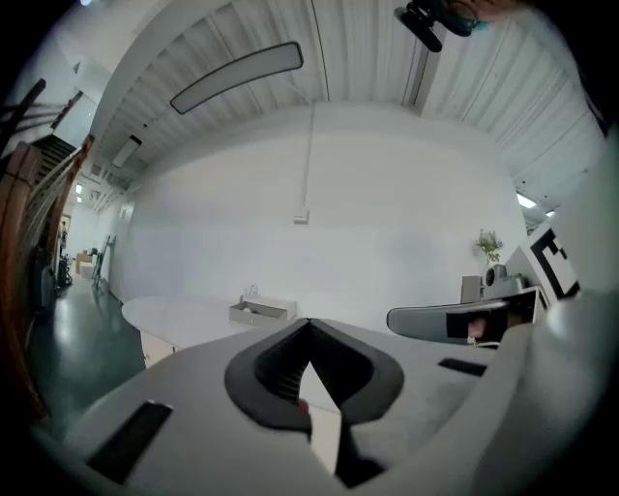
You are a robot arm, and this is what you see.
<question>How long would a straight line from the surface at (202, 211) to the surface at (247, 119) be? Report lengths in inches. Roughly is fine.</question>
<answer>Estimated: 45in.</answer>
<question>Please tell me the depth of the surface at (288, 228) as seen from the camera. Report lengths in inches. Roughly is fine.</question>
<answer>I'd estimate 34in.</answer>
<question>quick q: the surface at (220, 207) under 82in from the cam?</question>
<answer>yes</answer>
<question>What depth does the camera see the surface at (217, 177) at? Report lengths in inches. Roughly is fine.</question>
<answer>It's roughly 43in from the lens.</answer>
